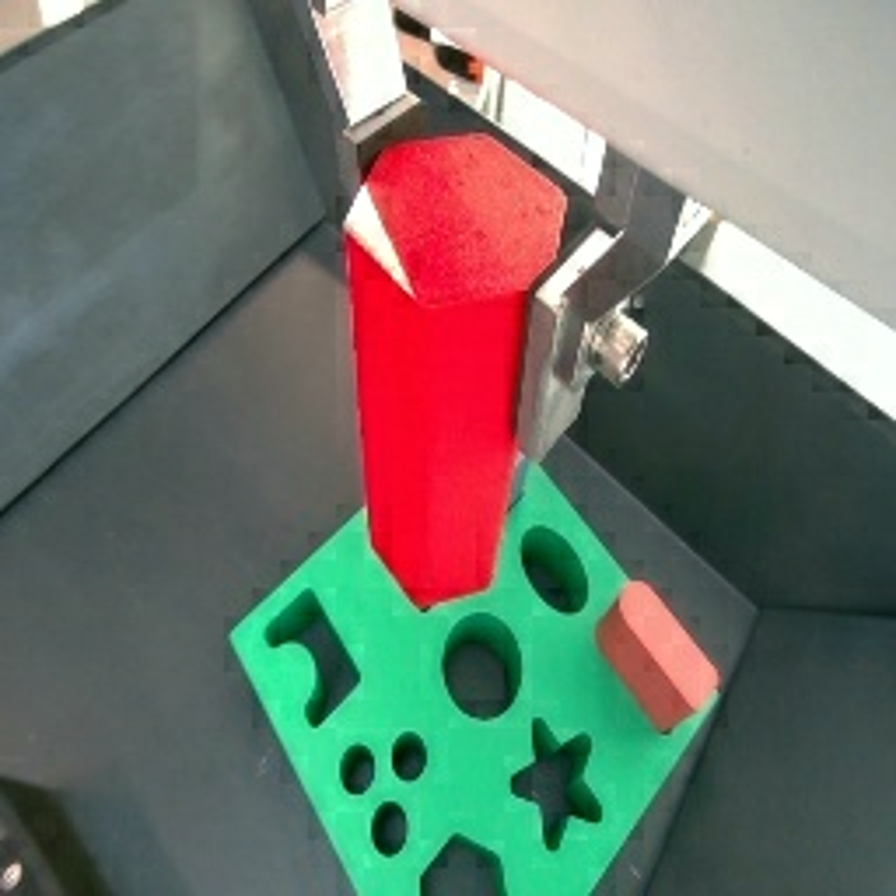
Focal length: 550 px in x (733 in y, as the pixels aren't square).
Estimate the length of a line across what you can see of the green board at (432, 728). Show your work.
True size ~ 19.6 cm
Edge pixels: (315, 803), (593, 627)
Apparent size = sqrt((593 - 315)**2 + (803 - 627)**2) = 329 px
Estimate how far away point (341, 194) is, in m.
0.56
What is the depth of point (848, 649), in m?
0.37
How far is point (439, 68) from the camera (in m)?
0.48
